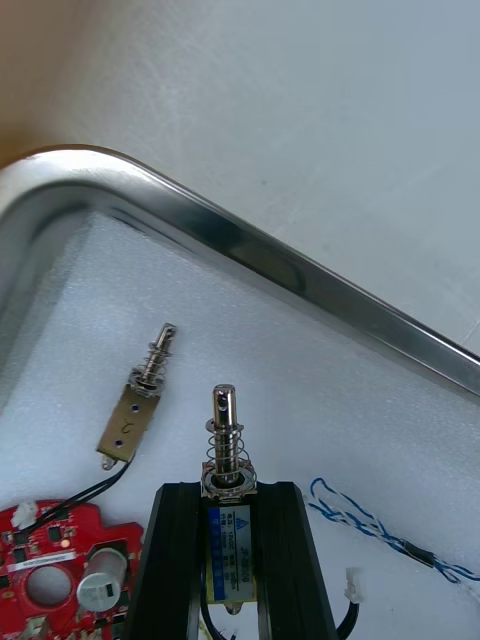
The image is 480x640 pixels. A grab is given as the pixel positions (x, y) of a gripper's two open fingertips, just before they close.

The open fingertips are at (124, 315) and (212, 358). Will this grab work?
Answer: No

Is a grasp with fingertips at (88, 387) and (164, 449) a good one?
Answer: Yes

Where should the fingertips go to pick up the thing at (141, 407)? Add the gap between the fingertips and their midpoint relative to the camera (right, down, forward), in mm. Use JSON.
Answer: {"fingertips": [[97, 372], [185, 410]], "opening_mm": 37, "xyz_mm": [-34, 32, 152]}

